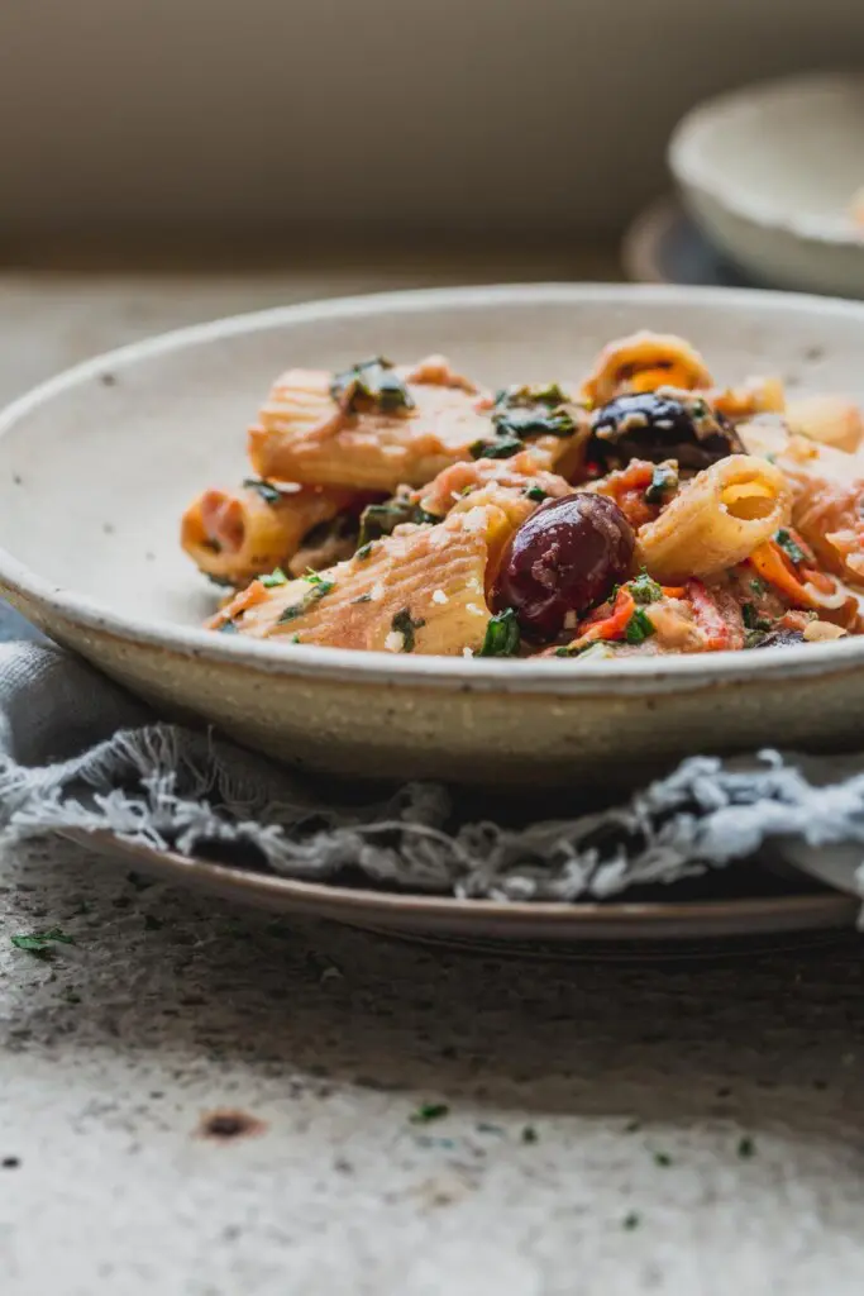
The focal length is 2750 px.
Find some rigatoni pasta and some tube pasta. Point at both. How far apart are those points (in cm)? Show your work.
Rigatoni pasta: pixel (716, 520), depth ≈ 40.0 cm
Tube pasta: pixel (386, 591), depth ≈ 39.5 cm
Gap across the image ≈ 4.9 cm
Depth gap = 40.0 − 39.5 = 0.5 cm
Straight-line distance = √(gap across the image² + depth gap²) = √(4.9² + 0.5²) = 4.9 cm
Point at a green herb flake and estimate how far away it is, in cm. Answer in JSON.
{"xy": [371, 387], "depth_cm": 43.7}
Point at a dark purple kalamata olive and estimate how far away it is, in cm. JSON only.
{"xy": [660, 430], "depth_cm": 42.3}
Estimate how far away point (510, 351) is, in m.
0.51
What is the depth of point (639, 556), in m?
0.41
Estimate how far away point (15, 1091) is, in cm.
36.8
